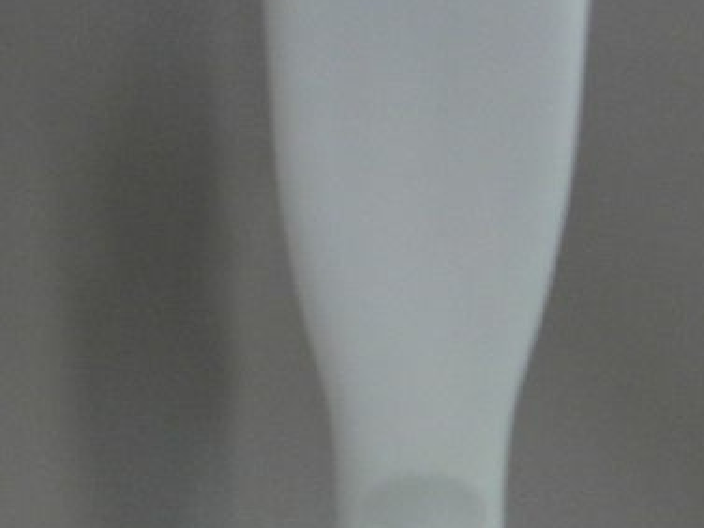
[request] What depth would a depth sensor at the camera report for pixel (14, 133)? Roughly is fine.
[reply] ~294 mm
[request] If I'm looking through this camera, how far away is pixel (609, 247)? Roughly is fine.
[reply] ~327 mm
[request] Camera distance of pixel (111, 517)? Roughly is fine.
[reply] ~319 mm
